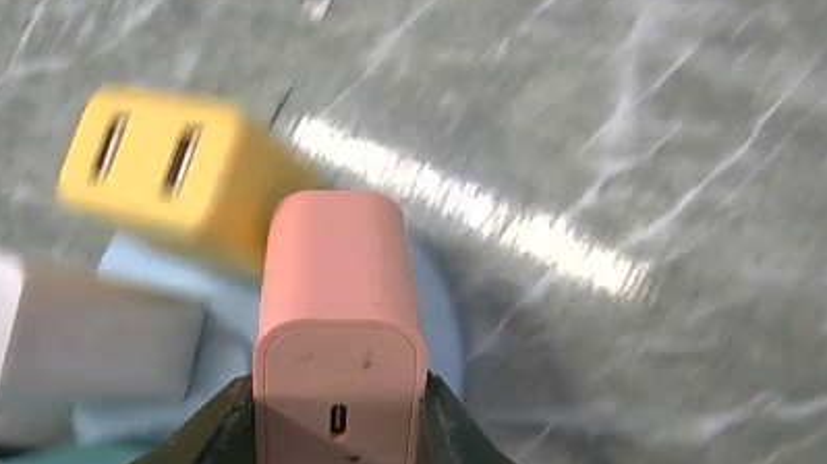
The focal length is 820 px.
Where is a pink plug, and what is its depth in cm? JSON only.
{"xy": [340, 349], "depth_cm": 12.6}
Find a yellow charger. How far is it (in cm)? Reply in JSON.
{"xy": [175, 168], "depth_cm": 15.2}
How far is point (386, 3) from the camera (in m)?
0.222
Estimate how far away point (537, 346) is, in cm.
19.5
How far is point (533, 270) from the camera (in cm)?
19.7
